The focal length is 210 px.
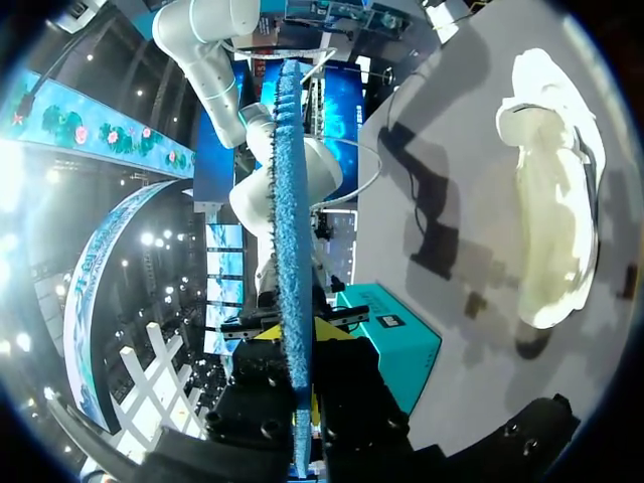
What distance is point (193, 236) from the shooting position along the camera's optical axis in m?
5.718

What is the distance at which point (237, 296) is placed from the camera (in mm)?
6163

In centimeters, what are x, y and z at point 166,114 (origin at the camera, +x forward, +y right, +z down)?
(351.1, -359.0, -305.9)

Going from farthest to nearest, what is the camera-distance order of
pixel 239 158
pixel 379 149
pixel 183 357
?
pixel 183 357, pixel 239 158, pixel 379 149

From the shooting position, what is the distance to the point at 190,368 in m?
4.828

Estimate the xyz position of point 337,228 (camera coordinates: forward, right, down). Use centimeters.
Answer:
(482.0, 50.5, -27.2)

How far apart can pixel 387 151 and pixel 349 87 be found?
7.271 ft

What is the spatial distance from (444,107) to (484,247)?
11.06 inches

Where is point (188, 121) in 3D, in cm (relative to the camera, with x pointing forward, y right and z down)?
(438.5, -345.7, -326.8)

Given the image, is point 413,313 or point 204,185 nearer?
point 413,313

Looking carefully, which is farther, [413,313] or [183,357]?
[183,357]

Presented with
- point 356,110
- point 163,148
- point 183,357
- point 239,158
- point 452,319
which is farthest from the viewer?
point 183,357

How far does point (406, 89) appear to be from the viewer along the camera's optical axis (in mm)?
426

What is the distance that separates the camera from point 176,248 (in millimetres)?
5104

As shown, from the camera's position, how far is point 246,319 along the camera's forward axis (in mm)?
178

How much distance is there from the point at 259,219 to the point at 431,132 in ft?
1.289

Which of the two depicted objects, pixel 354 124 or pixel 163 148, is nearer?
pixel 354 124

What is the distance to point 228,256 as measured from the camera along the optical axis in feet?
19.733

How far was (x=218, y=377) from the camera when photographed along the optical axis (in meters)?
5.772

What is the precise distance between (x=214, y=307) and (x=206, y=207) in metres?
3.130

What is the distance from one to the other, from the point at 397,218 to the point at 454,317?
31.4cm

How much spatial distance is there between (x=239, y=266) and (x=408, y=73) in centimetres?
609.8

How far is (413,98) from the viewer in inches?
15.96
